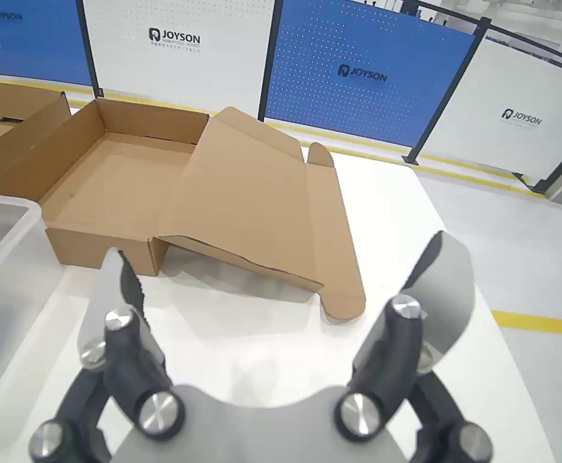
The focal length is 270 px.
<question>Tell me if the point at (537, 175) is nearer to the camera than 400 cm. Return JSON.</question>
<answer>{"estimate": true}</answer>
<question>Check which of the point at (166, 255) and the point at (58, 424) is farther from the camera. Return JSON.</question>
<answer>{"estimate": "point at (166, 255)"}</answer>
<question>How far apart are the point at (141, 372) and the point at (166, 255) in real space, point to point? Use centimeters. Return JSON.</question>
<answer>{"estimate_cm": 28.6}</answer>
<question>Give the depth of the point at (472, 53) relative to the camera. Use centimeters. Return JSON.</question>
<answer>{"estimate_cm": 194.3}</answer>
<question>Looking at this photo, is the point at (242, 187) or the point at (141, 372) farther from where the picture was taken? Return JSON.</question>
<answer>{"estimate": "point at (242, 187)"}</answer>
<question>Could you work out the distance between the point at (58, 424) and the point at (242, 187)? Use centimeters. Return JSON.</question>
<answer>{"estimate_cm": 34.4}</answer>
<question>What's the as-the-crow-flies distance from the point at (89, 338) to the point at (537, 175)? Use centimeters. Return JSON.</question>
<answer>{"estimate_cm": 364.1}</answer>
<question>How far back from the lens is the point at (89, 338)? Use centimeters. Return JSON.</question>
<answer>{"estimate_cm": 7.6}</answer>
